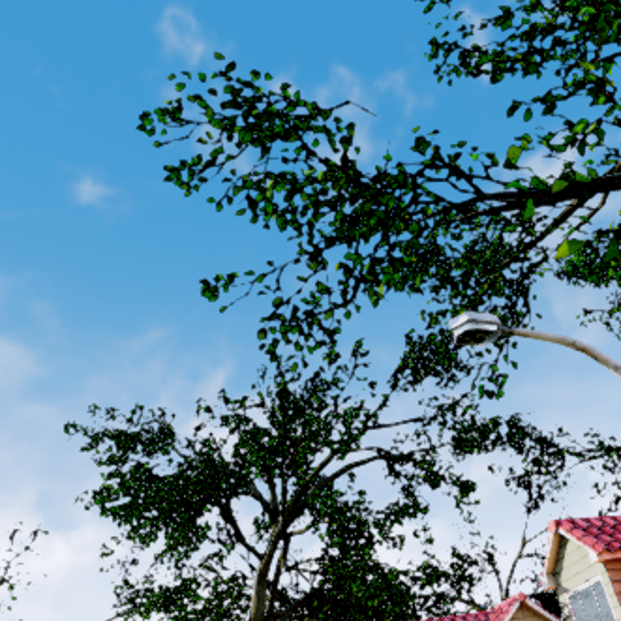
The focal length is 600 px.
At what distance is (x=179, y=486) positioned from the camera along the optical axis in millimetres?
37527

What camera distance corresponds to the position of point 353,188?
23.6 feet

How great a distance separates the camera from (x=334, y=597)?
128 ft

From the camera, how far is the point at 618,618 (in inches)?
556

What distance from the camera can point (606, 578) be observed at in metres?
14.5

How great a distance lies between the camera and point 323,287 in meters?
9.46

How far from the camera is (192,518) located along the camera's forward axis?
3866cm

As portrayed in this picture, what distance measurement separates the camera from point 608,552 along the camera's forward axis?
1465 centimetres

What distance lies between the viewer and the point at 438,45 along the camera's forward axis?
11.8 m
